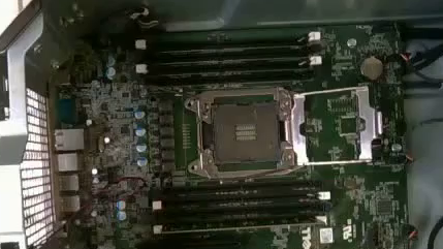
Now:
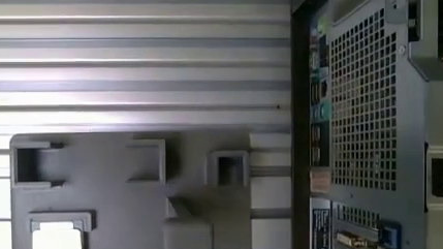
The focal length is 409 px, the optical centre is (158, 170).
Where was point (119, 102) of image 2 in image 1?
out of view
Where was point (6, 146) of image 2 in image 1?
out of view
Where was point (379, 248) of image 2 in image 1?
out of view
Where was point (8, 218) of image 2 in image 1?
out of view
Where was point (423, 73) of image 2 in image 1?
out of view
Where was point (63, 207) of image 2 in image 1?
out of view
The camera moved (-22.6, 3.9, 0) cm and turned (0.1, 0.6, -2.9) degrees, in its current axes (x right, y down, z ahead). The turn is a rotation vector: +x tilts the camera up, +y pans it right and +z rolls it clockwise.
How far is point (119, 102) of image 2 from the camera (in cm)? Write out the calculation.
In image 1: out of view, so can't triangulate
Depth ≈ 37.6 cm
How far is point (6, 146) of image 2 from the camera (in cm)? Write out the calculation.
In image 1: out of view, so can't triangulate
Depth ≈ 37.5 cm
